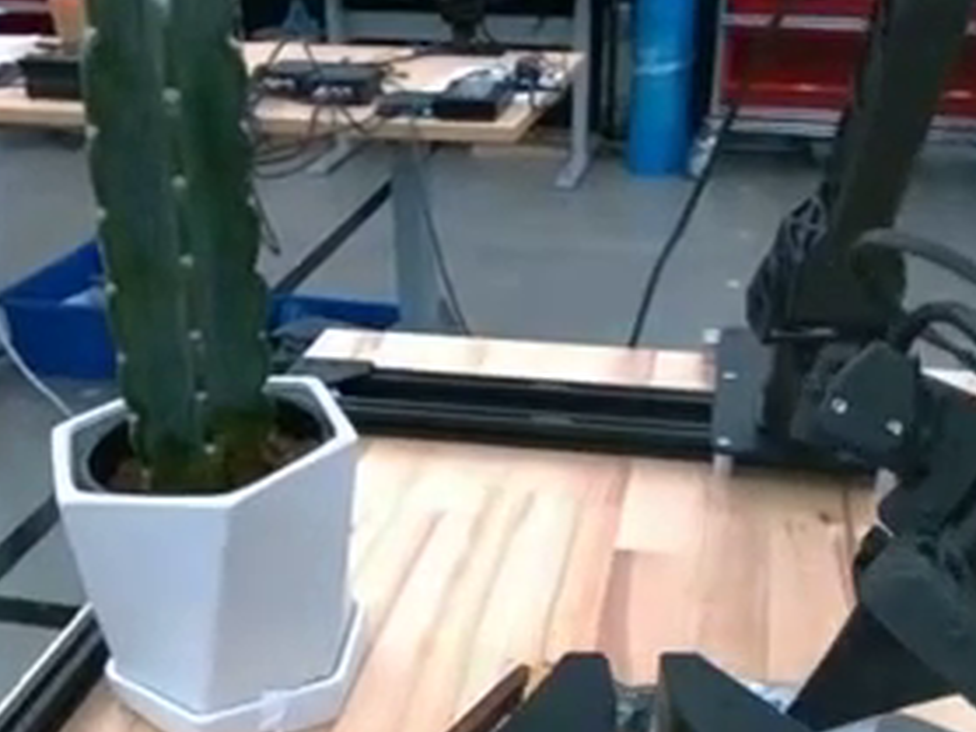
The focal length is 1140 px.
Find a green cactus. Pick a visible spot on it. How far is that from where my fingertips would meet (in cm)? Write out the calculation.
Where the fingertips would meet: at (639, 713), depth ~ 11.0 cm
Green cactus: at (162, 68), depth ~ 40.9 cm
Forward = object depth - fingertip depth = 40.9 - 11.0 = 29.9 cm
Right of the fingertips ~ -14.5 cm
Down from the fingertips ~ -18.1 cm
Straight-line distance = sqrt(forward**2 + right**2 + down**2) = sqrt(29.9**2 + (-14.5)**2 + (-18.1)**2) = 37.8 cm
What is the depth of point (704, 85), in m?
4.377
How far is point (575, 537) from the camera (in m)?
0.700
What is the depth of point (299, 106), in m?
2.024
